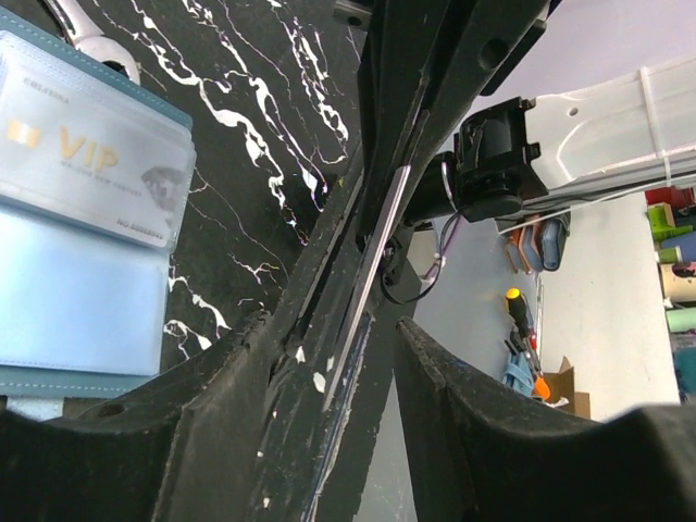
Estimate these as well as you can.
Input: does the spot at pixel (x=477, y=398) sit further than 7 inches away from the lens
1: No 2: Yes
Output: 1: No
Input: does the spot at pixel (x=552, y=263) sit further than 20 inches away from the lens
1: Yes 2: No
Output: 1: Yes
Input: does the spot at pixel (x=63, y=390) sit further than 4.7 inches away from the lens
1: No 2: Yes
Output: 2: Yes
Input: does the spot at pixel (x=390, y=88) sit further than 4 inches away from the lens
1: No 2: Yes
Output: 2: Yes
